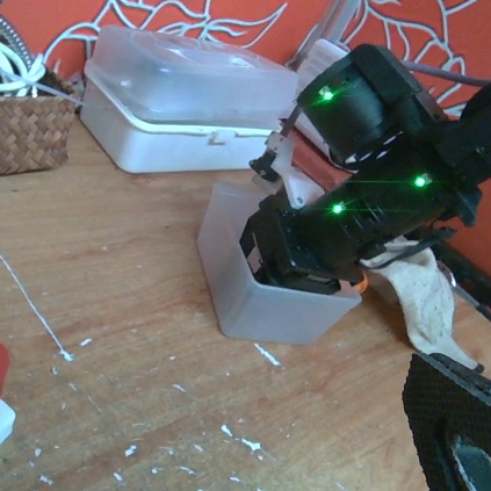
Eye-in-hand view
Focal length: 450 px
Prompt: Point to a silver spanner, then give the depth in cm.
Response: not in this picture

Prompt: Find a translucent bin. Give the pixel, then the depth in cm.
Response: <269, 311>, 37.1 cm

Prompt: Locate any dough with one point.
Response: no dough in view

